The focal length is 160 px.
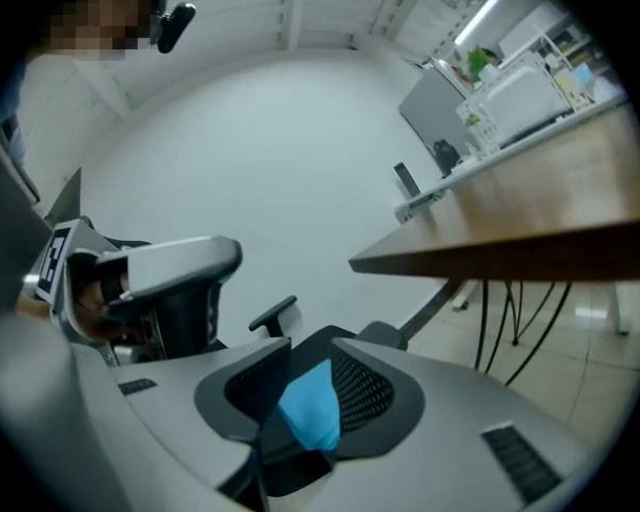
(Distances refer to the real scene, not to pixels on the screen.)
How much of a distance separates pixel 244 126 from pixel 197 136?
0.307 meters

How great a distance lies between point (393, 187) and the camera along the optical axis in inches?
35.24

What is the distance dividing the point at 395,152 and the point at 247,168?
3.140ft

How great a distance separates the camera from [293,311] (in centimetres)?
73.3

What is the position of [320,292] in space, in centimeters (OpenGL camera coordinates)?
(0.0, -18.1, -76.4)

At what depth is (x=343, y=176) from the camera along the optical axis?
83.3cm

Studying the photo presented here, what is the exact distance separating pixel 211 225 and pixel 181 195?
0.909 ft

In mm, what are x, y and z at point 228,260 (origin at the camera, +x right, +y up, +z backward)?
(-60, -3, -94)

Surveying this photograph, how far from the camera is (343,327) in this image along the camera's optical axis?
2.537ft

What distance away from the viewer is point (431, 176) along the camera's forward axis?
3.205 ft

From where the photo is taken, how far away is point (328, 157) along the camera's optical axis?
825mm

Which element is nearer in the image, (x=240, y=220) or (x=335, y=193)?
(x=240, y=220)

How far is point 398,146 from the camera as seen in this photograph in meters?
0.935

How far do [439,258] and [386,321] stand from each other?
2.819 feet

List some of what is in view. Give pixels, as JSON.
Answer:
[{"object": "bag", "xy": [309, 405]}]

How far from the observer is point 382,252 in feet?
0.614

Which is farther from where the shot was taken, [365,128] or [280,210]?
[365,128]
